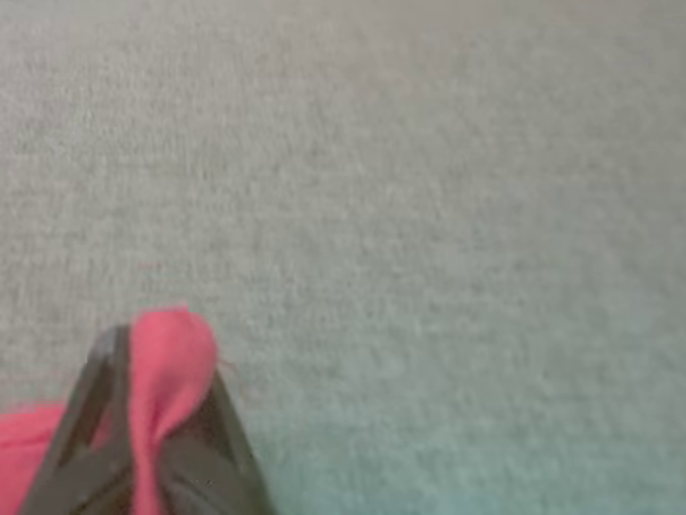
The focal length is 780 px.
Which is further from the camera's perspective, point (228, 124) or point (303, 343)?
point (228, 124)

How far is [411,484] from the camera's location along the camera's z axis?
104mm

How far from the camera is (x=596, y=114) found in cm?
17.5

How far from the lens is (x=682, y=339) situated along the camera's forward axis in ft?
0.427

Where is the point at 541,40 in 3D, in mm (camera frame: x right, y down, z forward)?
(44, -50, 198)

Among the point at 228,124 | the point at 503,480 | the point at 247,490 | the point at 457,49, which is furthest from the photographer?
the point at 457,49

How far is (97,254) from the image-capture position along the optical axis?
124mm

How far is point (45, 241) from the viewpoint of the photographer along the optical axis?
125mm

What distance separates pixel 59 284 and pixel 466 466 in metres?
0.065

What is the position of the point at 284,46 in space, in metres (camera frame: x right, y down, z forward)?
(-0.014, -0.048, 0.184)

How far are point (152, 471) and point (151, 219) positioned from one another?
64mm

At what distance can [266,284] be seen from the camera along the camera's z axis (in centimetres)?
12.5

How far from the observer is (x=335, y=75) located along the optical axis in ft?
0.578

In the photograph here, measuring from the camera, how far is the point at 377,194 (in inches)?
5.74

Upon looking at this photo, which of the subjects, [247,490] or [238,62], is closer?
[247,490]

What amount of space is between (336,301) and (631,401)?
0.042 metres

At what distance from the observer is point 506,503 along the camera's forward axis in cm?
10.5

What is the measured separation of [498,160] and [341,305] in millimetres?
51

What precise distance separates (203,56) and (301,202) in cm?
5.6

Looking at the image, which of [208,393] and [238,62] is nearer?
[208,393]

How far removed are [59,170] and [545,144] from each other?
93 millimetres

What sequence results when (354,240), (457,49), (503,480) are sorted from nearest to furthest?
(503,480) → (354,240) → (457,49)

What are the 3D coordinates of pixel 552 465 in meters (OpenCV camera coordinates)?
(0.026, 0.027, 0.110)
